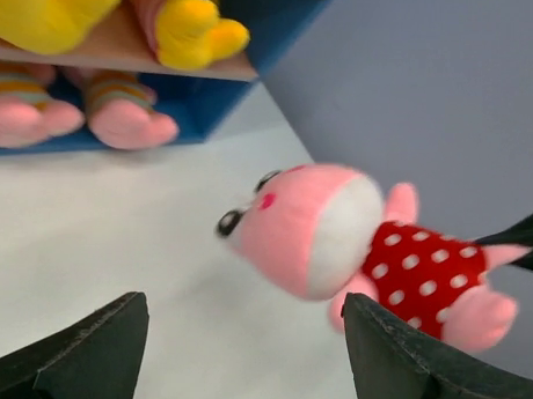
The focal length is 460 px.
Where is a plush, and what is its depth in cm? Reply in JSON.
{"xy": [318, 229], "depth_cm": 28.4}
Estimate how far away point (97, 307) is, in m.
0.443
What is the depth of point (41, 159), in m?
0.479
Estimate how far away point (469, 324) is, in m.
0.260
